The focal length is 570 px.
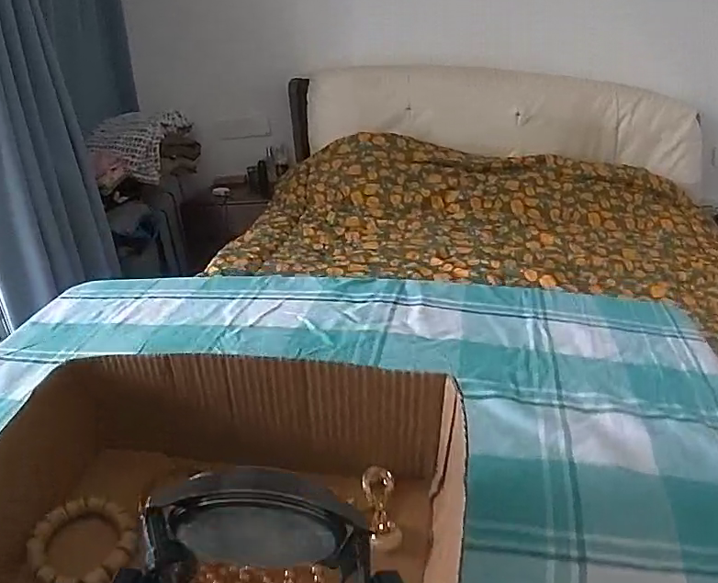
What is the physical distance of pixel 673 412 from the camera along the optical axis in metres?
0.456

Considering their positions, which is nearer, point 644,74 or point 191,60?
point 644,74

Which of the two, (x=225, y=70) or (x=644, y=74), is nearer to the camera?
(x=644, y=74)

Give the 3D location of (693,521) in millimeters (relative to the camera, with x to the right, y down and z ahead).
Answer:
(254, 145, 338)

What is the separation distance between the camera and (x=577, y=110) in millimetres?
2077

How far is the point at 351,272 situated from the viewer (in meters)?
1.530

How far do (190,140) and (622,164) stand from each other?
1854 mm

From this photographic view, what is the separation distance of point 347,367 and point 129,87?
2606 mm

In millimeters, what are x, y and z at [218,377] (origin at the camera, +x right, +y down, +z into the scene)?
(-95, 58, 373)

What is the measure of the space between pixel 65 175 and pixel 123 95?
0.915 m

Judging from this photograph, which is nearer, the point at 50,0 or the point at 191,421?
the point at 191,421

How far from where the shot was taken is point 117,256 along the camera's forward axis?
6.713ft

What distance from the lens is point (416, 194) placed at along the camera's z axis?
1988mm

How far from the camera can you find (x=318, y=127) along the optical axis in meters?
2.327

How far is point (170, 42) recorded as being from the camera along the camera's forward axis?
239.2 centimetres

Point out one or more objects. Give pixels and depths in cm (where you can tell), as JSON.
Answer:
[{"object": "orange-flowered cover", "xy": [541, 227], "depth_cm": 183.2}, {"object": "tan wooden bead bracelet", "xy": [76, 545]}]

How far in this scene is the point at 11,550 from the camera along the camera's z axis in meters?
0.296

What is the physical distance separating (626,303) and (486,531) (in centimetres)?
44.4
